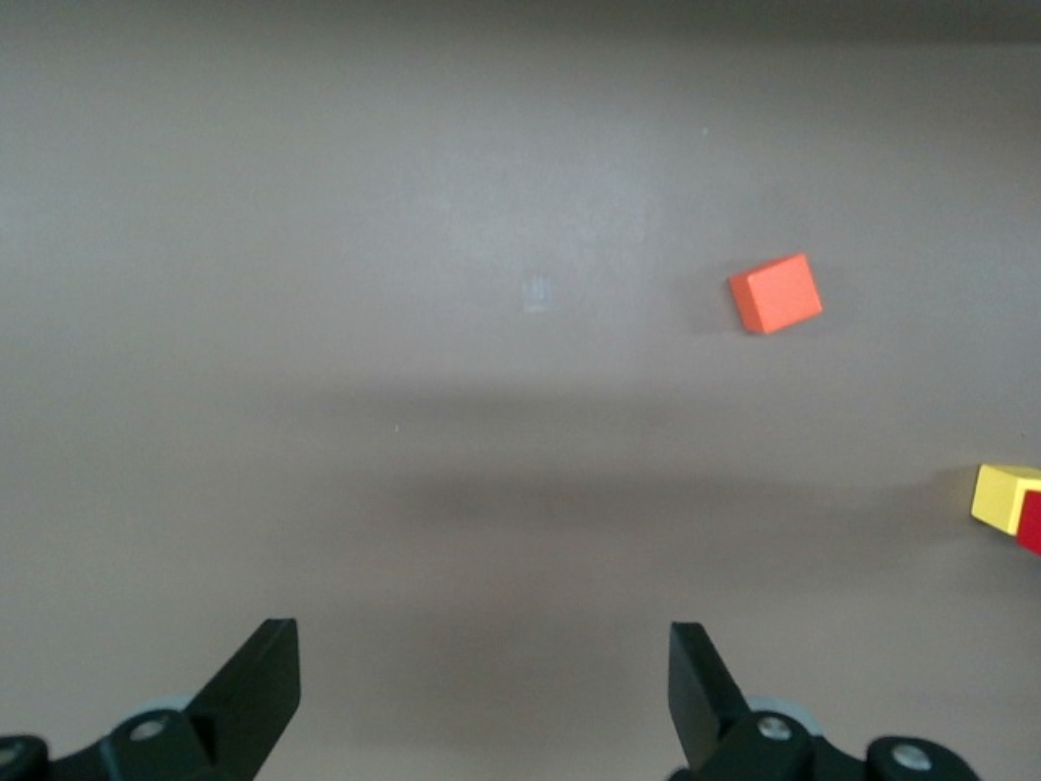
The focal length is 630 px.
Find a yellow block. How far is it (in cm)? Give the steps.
Pixel: (1002, 487)
Edge pixels: (1000, 529), (1012, 465)
Size in pixels = √((1012 − 1000)² + (529 − 465)²) = 65 px
Actual size ≈ 5.7 cm
Depth = focal length × actual size / size in pixels = 630 × 5.7 / 65 = 55.2 cm
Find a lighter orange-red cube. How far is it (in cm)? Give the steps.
Pixel: (775, 293)
Edge pixels: (765, 263), (788, 326)
Size in pixels = √((788 − 765)² + (326 − 263)²) = 67 px
Actual size ≈ 5.3 cm
Depth = focal length × actual size / size in pixels = 630 × 5.3 / 67 = 49.8 cm
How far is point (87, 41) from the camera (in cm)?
51.4
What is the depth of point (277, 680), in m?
0.14
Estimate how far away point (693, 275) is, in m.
0.54
